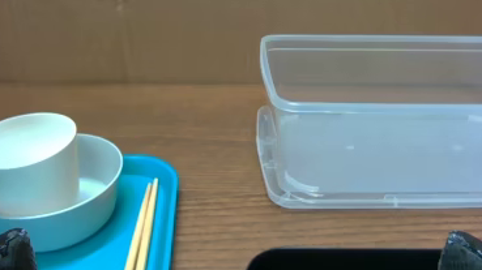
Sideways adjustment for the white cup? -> Left 0.160 m
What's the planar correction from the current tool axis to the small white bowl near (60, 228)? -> Left 0.134 m and down 0.154 m
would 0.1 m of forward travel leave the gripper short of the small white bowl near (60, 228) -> Yes
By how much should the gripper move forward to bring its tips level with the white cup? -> 0.198 m
